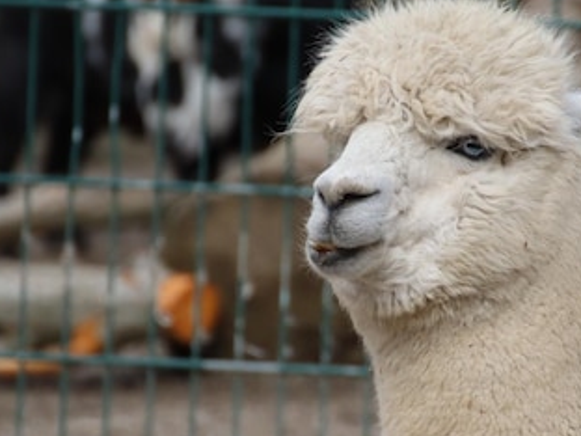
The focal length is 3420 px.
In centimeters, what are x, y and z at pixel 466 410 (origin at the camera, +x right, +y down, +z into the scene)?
(29, 32, 566)

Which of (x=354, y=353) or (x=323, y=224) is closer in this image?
(x=323, y=224)

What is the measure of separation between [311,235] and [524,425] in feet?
1.57

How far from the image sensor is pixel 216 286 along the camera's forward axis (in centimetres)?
1518

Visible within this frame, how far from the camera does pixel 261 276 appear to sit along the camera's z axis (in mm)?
14978

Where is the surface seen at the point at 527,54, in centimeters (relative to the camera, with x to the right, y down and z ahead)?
(42, -29, 600)

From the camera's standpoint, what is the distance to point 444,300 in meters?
5.67

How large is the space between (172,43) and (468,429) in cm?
1326

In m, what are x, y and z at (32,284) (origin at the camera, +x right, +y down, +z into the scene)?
(-1.16, 0.30, 15.44)

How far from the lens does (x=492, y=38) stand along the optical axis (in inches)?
236

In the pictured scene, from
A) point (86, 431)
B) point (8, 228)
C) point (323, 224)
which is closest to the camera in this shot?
point (323, 224)

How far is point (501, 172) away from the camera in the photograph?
581 cm

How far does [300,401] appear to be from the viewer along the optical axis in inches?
588

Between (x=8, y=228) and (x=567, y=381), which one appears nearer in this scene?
(x=567, y=381)

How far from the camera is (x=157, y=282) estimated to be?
15.3m

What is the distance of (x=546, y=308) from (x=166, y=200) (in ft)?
38.5

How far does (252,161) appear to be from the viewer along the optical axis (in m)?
17.2

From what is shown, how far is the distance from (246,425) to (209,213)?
1.34 m

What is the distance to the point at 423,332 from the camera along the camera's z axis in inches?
226

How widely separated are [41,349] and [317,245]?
989 centimetres

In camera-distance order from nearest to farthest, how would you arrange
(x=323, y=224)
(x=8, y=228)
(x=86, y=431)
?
(x=323, y=224) < (x=86, y=431) < (x=8, y=228)

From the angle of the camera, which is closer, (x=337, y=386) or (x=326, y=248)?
(x=326, y=248)

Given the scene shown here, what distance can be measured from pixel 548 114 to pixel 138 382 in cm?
972
